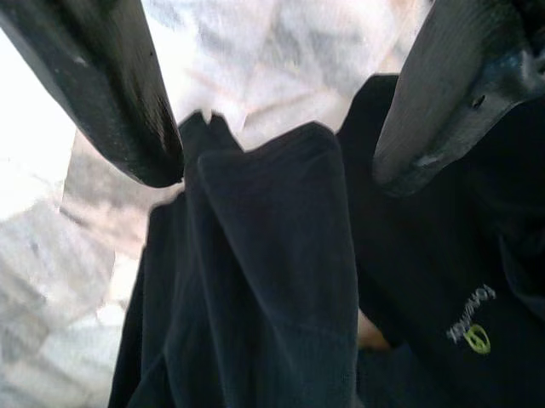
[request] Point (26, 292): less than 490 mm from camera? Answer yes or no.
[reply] no
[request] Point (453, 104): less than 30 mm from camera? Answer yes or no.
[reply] no
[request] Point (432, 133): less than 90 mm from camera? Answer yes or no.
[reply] yes
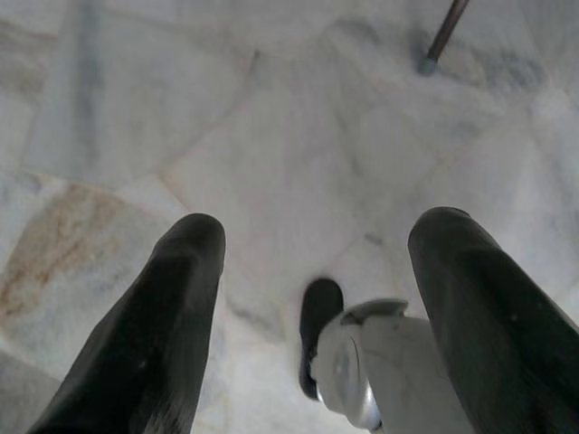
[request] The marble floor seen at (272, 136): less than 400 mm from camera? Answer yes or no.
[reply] no
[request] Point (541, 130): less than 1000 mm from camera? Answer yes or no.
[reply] yes
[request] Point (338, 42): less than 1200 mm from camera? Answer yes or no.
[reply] yes
